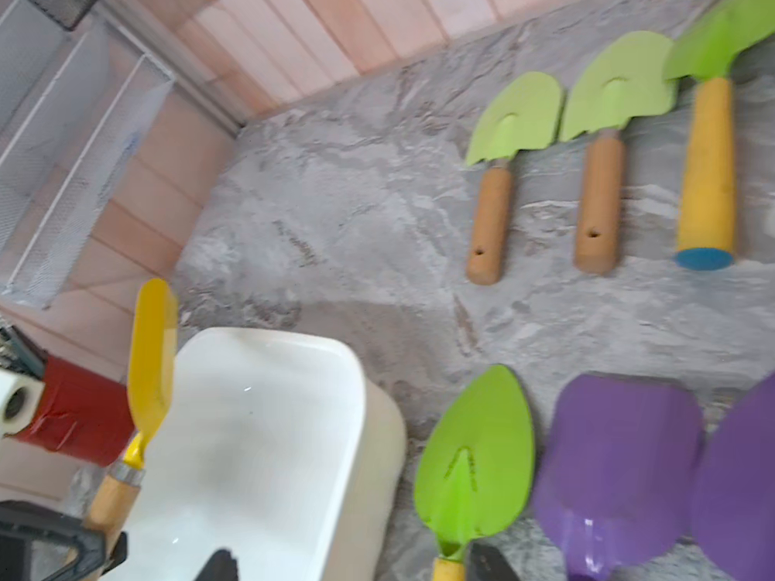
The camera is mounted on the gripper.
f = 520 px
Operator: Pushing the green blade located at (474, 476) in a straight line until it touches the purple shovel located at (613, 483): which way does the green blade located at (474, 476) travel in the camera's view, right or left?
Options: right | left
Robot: right
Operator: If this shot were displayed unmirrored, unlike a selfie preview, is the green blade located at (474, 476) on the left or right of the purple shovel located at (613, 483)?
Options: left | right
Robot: left
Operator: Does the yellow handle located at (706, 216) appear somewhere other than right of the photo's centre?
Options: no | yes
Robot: no
